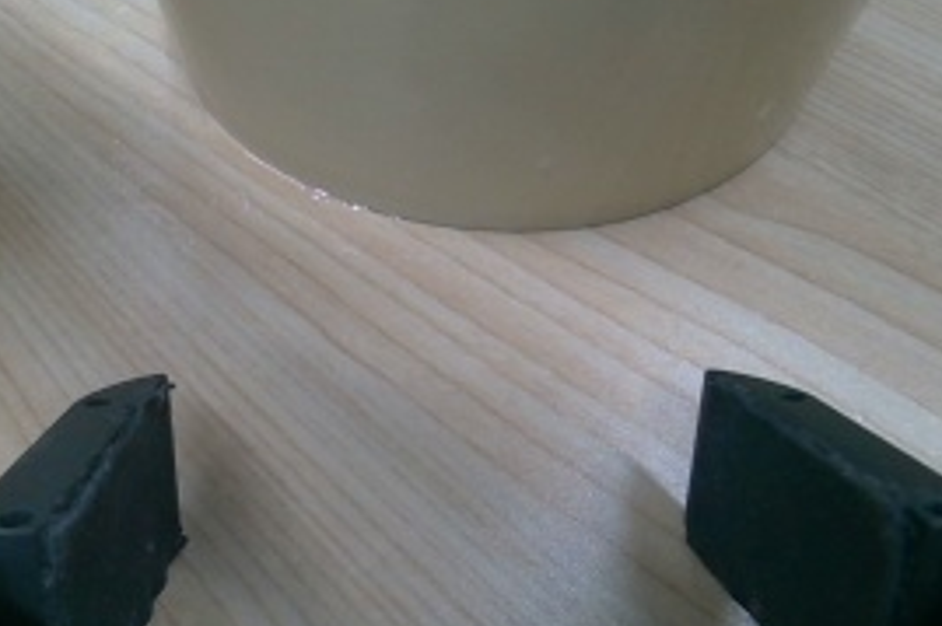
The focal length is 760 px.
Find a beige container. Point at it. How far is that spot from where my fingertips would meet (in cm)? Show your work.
Where the fingertips would meet: pixel (426, 407), depth ≈ 11.2 cm
Beige container: pixel (488, 85), depth ≈ 10.6 cm
Forward = object depth − fingertip depth = 10.6 − 11.2 = -0.6 cm
Right of the fingertips ≈ 0.8 cm
Down from the fingertips ≈ -4.5 cm
Total distance = √(forward² + right² + down²) = √((-0.6)² + 0.8² + (-4.5)²) = 4.6 cm
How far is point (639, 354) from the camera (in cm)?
11.9
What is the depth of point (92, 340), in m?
0.120
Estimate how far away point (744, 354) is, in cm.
11.8
